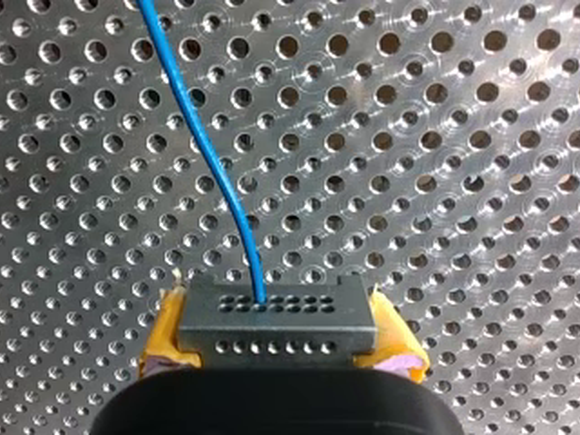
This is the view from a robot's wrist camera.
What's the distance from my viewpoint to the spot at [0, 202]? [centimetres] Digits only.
26.3
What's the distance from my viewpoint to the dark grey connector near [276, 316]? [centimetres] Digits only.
10.9
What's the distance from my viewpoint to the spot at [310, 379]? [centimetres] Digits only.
8.0
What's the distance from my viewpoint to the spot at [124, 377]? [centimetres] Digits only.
31.5
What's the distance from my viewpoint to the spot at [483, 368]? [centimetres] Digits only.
29.3
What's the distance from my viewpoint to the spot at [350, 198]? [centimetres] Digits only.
25.2
